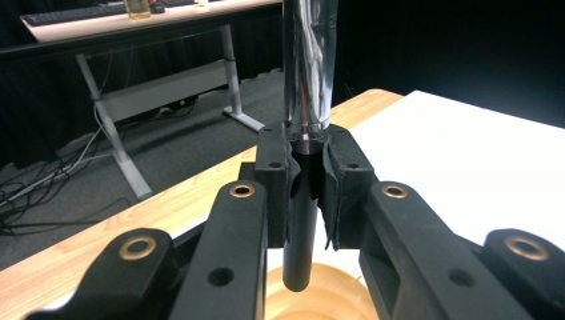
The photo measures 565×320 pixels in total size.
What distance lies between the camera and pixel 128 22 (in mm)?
983

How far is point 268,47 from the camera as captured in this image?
2.343 meters

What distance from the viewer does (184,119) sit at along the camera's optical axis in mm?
1939

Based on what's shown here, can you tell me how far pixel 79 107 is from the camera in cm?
161.4

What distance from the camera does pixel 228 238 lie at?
0.062m

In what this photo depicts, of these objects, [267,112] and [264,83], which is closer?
[267,112]

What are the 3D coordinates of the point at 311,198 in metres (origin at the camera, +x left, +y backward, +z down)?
(-0.011, -0.106, 0.014)

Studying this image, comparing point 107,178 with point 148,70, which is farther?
point 148,70

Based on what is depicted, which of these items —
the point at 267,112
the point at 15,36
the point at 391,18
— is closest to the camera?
the point at 391,18

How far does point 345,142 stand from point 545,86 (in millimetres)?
901

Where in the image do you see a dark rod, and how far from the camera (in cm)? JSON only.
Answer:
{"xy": [299, 234], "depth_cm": 11.3}

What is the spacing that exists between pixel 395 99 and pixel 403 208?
598 millimetres

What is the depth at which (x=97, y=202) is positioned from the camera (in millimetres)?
1328

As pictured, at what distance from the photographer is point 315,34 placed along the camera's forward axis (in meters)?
0.085

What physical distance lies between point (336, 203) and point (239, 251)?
1.46 inches

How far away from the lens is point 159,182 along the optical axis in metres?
1.400

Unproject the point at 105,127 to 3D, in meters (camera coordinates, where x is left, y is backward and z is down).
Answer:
(0.870, -1.424, -0.159)
